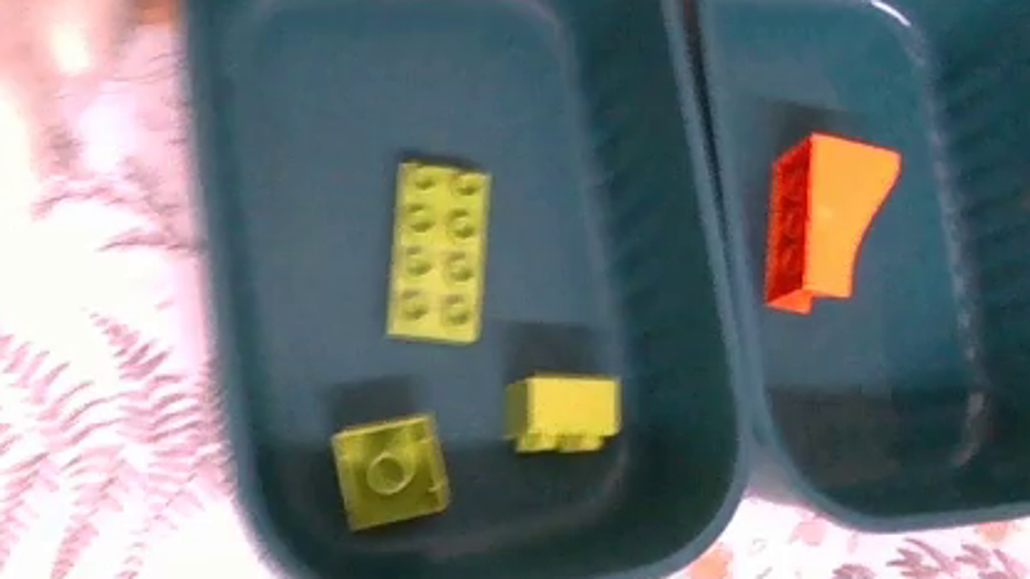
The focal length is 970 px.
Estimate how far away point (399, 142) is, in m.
0.36
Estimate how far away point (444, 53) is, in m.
0.37
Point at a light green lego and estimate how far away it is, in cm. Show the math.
Location: (444, 201)
Endpoints: (432, 339), (444, 166)
Size in the image = sqrt((444 - 432)^2 + (339 - 166)^2) = 173 px
True size ≈ 6.4 cm
Distance from the camera = focal length * true size / size in the image = 970 * 6.4 / 173 = 35.9 cm
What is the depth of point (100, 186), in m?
0.33
